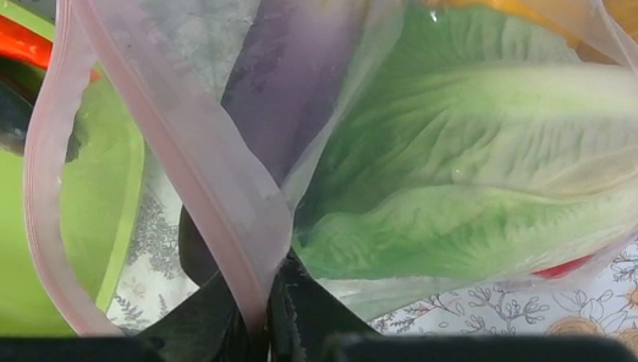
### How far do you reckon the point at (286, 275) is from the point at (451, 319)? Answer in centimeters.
About 31 centimeters

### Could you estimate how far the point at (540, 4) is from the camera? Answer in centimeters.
About 29 centimeters

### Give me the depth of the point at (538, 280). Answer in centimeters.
About 38 centimeters

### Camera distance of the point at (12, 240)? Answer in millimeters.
About 381 millimeters

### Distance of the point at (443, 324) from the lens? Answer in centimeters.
About 39 centimeters

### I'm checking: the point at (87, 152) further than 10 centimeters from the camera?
Yes

